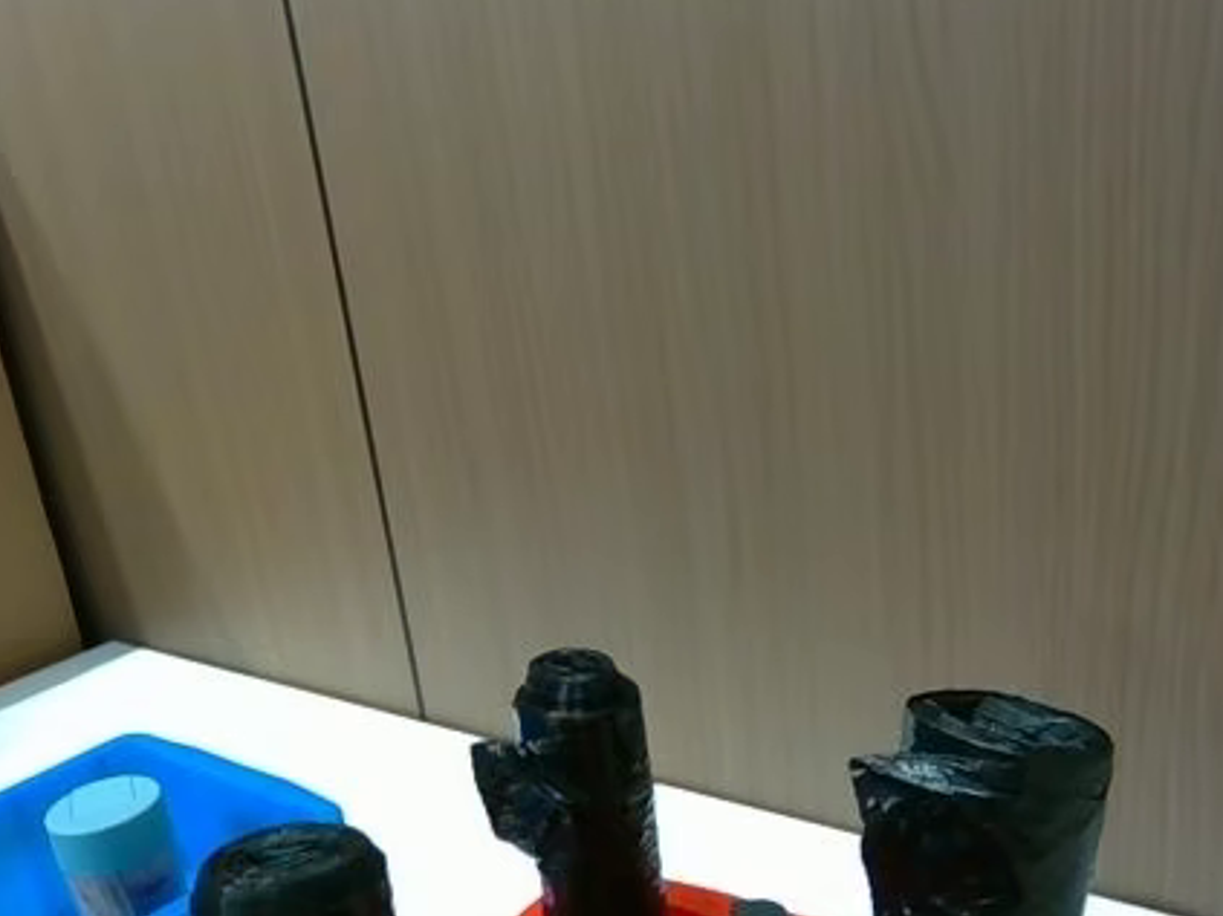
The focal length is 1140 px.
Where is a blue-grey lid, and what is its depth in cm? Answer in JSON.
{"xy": [105, 824], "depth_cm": 47.0}
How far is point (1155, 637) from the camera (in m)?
0.410
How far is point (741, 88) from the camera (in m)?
0.450
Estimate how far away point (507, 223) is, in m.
0.553
